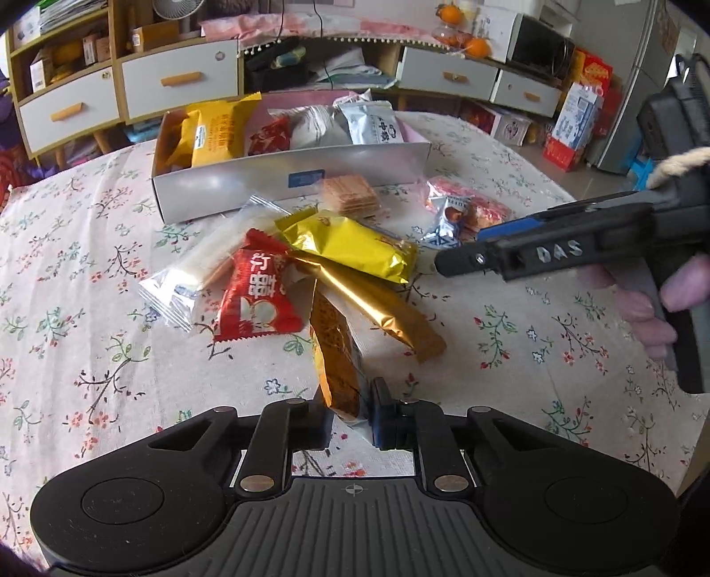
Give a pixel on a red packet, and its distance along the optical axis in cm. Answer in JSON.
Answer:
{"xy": [258, 298], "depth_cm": 17.2}

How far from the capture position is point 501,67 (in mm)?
1015

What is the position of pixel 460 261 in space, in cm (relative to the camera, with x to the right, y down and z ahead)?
(5.7, -2.5, 17.4)

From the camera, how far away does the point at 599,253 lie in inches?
4.39

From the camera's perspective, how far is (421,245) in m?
0.25

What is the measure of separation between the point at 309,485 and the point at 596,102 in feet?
5.77

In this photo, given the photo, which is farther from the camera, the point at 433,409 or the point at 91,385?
the point at 91,385

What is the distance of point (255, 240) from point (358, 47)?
1.13 meters

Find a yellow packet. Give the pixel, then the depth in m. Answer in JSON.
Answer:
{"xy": [355, 249], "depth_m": 0.191}

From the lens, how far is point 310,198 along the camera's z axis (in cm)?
27.3

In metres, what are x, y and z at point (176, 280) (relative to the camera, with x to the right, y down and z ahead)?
(-0.109, -0.016, 0.181)

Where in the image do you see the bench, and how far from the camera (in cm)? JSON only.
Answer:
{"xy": [89, 355], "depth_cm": 15.8}

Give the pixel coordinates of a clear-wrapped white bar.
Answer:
(200, 271)

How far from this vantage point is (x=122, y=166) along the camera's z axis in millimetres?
301

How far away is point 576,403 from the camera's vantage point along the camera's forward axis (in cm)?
17.2

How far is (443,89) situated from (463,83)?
10.1 cm

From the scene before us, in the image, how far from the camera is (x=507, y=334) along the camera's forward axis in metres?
0.20

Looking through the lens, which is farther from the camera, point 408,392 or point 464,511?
point 408,392

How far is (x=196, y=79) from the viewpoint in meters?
0.73

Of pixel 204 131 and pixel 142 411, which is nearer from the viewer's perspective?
pixel 142 411

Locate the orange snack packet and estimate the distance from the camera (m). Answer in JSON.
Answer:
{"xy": [335, 355], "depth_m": 0.113}

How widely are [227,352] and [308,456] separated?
74 millimetres

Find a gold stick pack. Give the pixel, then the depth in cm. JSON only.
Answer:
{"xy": [382, 311], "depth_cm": 17.0}
